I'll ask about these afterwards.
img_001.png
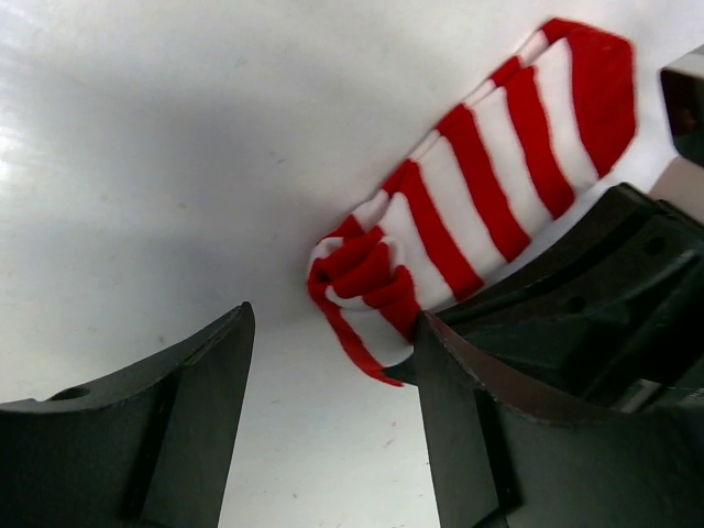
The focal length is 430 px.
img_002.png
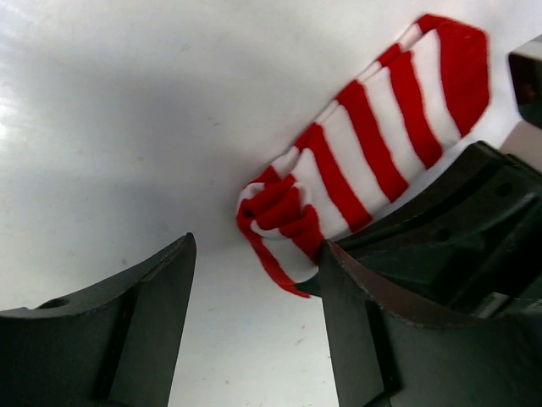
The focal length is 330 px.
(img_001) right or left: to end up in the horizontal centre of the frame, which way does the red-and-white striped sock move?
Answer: left
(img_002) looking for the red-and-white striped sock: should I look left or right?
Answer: right
